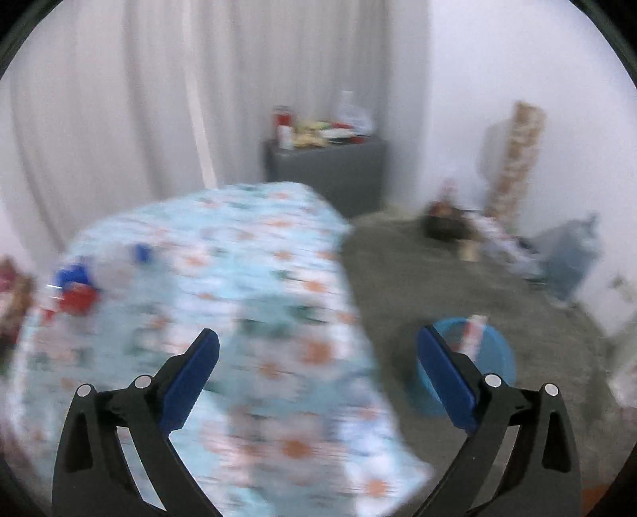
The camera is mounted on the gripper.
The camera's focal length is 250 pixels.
Query: Who's farther from the camera here, point 411,344 or point 383,289?
Result: point 383,289
Query: Where along the depth axis is point 310,341, counting from the camera?
Result: about 23.7 cm
Query: Please tell me whether point 387,432 or point 388,374 is farther from the camera.
Result: point 388,374
